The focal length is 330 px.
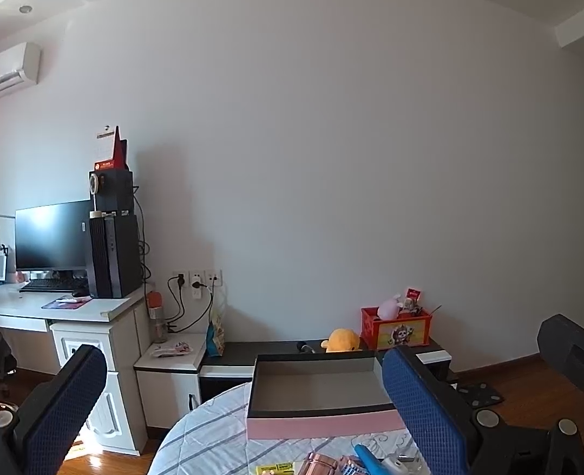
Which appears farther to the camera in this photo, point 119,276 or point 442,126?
point 442,126

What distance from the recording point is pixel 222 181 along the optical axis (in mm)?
1664

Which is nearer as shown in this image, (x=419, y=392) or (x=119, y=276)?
(x=419, y=392)

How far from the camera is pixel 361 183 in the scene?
1.723 metres

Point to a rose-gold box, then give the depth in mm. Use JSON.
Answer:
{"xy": [317, 469], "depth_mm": 357}

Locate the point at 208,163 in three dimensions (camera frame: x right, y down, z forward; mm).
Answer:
(-422, -386, 1654)

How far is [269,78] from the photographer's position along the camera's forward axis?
165.8 cm

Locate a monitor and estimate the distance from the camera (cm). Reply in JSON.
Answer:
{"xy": [49, 241], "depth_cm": 143.9}

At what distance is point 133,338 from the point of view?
1336 millimetres

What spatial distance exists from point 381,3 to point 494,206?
1.423m

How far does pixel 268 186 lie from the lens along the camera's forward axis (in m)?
1.685

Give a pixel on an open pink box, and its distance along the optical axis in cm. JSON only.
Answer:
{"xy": [319, 427], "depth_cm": 49.7}

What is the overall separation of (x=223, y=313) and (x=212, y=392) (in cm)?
45.3

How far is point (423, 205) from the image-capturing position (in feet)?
5.760

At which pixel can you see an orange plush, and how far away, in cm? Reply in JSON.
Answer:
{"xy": [341, 339], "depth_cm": 146.2}

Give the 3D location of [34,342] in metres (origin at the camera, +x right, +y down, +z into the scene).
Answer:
(-1.688, 0.700, 1.651)

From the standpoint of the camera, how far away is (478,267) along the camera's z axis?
180.2 centimetres

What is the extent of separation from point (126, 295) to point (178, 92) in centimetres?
110.4

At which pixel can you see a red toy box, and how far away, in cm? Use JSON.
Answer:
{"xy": [395, 327], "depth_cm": 154.4}

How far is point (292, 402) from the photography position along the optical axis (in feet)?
1.989

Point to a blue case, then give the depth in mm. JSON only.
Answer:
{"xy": [373, 465], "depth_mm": 355}

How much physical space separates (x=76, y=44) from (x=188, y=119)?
102.1 centimetres

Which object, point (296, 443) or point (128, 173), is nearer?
point (296, 443)
